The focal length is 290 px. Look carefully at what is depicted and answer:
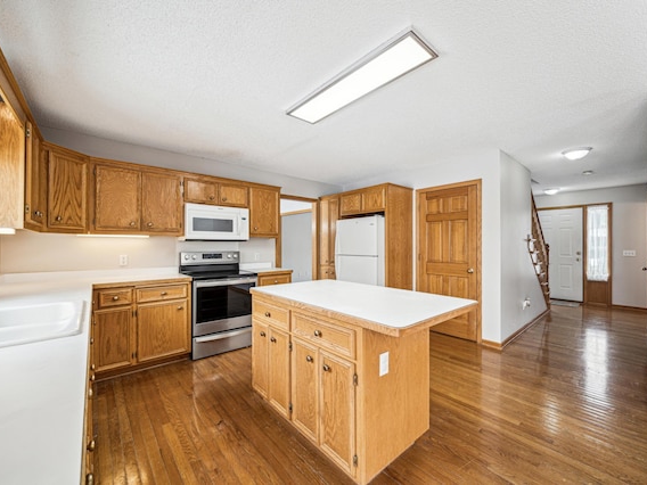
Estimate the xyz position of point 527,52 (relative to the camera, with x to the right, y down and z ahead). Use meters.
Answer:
(1.27, -1.17, 1.78)

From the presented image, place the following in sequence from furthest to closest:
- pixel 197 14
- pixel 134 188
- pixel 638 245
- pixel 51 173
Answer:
pixel 638 245 → pixel 134 188 → pixel 51 173 → pixel 197 14

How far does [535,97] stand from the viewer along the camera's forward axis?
90.9 inches

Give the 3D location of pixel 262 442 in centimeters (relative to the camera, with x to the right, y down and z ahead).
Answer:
(-40, 132, 195)

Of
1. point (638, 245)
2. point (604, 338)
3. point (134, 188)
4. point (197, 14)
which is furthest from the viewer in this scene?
point (638, 245)

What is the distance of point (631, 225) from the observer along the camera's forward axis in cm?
548

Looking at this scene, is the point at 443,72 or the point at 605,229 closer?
the point at 443,72

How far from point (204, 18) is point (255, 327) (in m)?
2.11

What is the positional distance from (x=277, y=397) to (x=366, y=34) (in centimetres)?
249

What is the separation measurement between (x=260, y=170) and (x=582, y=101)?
3.83 m

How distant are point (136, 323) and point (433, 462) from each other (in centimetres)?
288

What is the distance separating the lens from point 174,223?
3481 millimetres

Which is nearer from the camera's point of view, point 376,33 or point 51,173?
point 376,33

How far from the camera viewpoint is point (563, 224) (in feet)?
20.8

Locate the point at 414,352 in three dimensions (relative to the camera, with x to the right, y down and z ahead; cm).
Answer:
(58, 70, 185)

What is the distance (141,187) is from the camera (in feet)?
10.8

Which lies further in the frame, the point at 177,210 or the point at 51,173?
the point at 177,210

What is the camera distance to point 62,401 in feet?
2.49

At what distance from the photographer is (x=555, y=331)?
4.23 m

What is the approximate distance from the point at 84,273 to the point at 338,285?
8.93ft

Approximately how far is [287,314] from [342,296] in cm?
41

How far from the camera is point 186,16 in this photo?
1.56 metres

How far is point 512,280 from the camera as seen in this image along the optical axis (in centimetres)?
389
